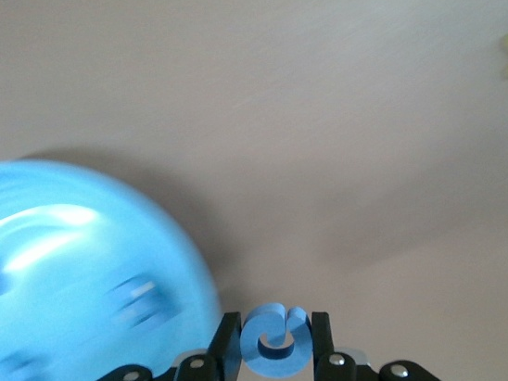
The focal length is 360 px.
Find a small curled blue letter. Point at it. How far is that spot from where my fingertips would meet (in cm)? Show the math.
Where the fingertips would meet: pixel (274, 331), depth ≈ 16.4 cm
Small curled blue letter: pixel (275, 342), depth ≈ 14.4 cm
Forward = object depth − fingertip depth = 14.4 − 16.4 = -2.0 cm
Right of the fingertips ≈ 0.2 cm
Down from the fingertips ≈ -0.3 cm
Distance = √(forward² + right² + down²) = √((-2.0)² + 0.2² + (-0.3)²) = 2.0 cm
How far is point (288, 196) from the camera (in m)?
0.225
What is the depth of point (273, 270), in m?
0.235
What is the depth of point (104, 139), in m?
0.212
